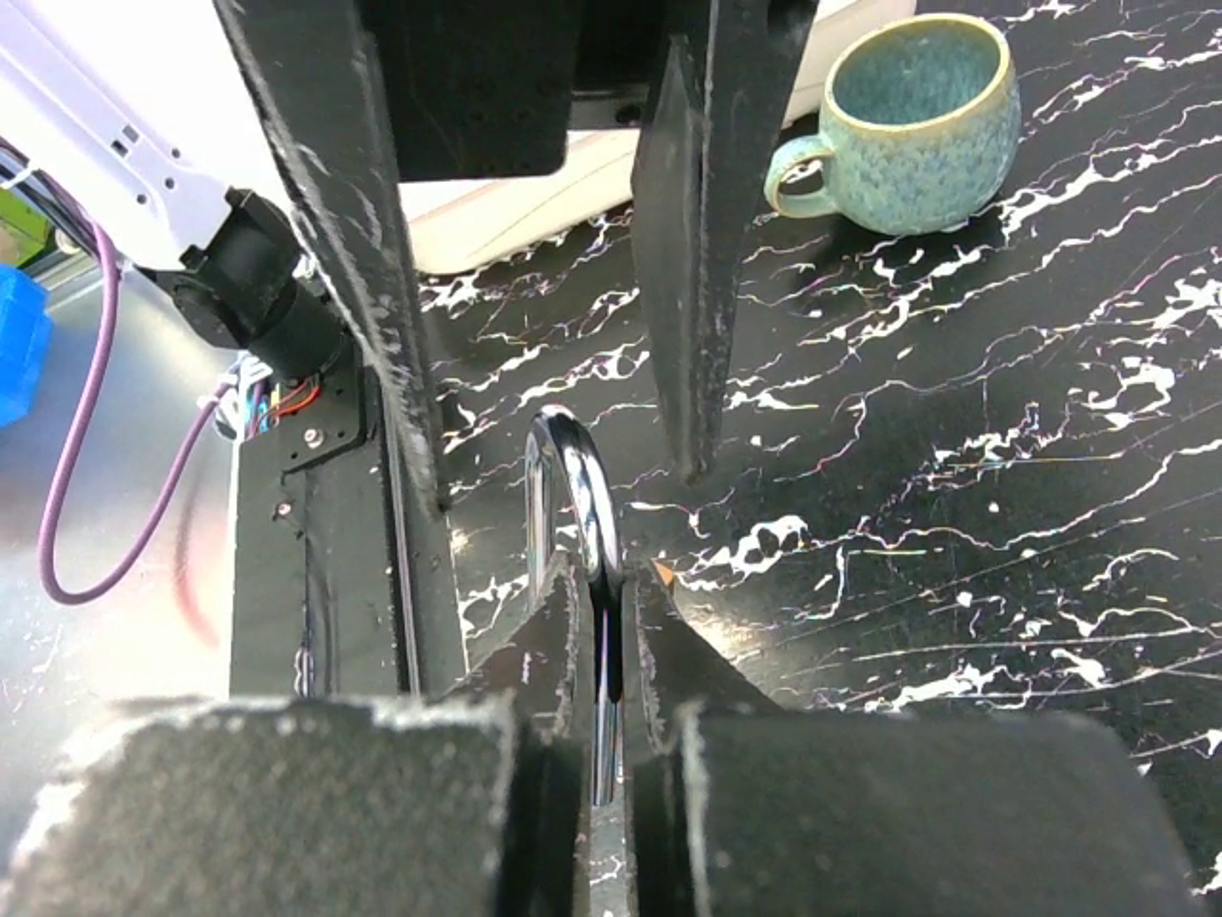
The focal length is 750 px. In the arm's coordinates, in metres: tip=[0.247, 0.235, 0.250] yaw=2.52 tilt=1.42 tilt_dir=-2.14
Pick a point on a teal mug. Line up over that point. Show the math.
Teal mug: pixel (913, 144)
Spot straight below the gripper: (609, 564)
Error right in the picture ≈ 0.113 m
Error up in the picture ≈ 0.277 m
Picture right, in the arm's axes = (cos(yaw), sin(yaw)) = (cos(2.52), sin(2.52)) = (-0.813, 0.582)
Picture up, in the arm's axes = (-sin(yaw), cos(yaw)) = (-0.582, -0.813)
Move = error right · picture right + error up · picture up = 0.113 · (-0.813, 0.582) + 0.277 · (-0.582, -0.813) = (-0.253, -0.159) m
New position = tip + move = (0.247, 0.235) + (-0.253, -0.159) = (-0.006, 0.076) m
Distance to move = √((-0.253)² + (-0.159)²) = 0.299 m
Lined up already (within 0.02 m)? 0.299 ≥ 0.02, so no
